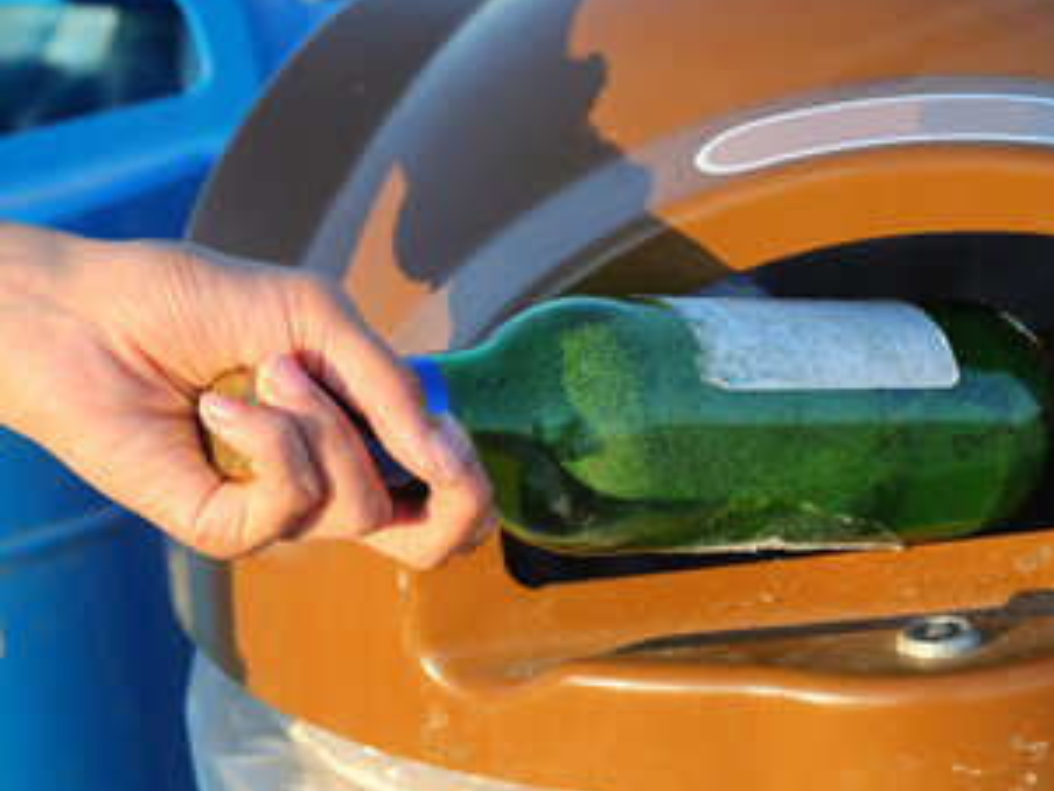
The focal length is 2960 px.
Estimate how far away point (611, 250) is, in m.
0.822
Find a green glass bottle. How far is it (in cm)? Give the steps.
Location: (747, 425)
Edges: (432, 411), (1048, 425)
Size in pixels = √((1048 - 432)² + (425 - 411)²) = 616 px
Actual size ≈ 16.5 cm
Depth = focal length · actual size / size in pixels = 2960 · 16.5 / 616 = 79.3 cm
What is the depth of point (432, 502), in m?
0.719
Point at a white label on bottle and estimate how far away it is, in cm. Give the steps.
Location: (817, 344)
Edges: (667, 302), (954, 358)
Size in pixels = √((954 - 667)² + (358 - 302)²) = 292 px
Actual size ≈ 7.9 cm
Depth = focal length · actual size / size in pixels = 2960 · 7.9 / 292 = 80.1 cm
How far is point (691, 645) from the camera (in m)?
0.838
